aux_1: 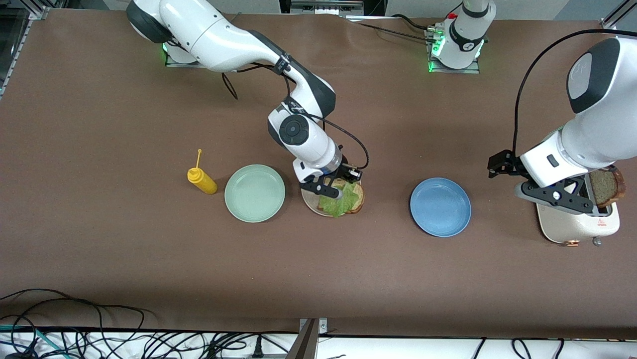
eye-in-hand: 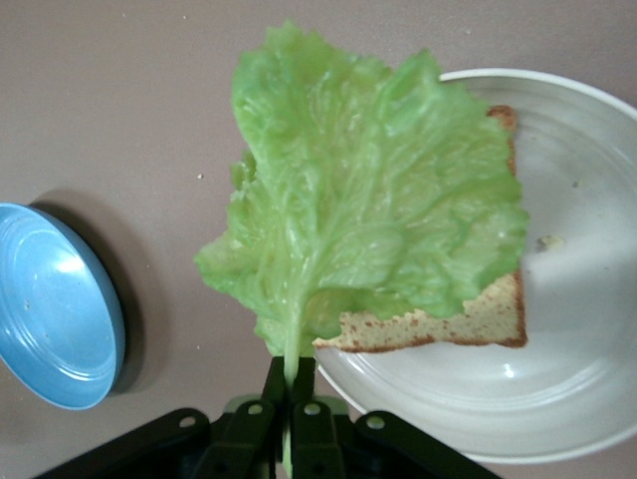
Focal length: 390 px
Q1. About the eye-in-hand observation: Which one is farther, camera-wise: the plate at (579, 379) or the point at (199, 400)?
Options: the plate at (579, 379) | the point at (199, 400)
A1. the point at (199, 400)

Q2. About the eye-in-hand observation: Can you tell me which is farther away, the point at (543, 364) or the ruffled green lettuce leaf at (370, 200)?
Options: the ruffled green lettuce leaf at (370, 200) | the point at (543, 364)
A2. the point at (543, 364)

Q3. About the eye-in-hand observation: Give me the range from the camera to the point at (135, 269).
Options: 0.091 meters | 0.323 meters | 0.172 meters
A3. 0.323 meters

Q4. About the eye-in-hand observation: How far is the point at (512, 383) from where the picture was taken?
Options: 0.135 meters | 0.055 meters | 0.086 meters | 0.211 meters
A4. 0.211 meters

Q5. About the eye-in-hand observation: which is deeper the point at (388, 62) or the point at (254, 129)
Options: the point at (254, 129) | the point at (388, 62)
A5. the point at (388, 62)

